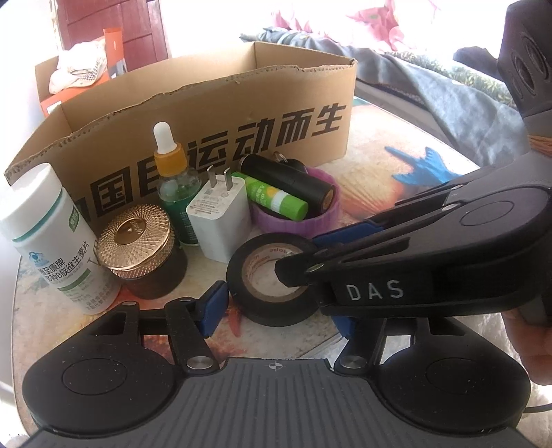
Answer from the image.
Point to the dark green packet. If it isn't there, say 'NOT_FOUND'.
NOT_FOUND
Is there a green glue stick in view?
Yes
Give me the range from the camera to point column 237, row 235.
17.8 cm
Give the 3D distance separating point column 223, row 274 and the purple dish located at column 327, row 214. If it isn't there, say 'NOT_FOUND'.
8.4 cm
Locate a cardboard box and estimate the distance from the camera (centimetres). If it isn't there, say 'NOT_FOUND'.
column 213, row 114, 16.6 cm
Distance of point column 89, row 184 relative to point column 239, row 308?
13.4 cm
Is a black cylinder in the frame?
Yes
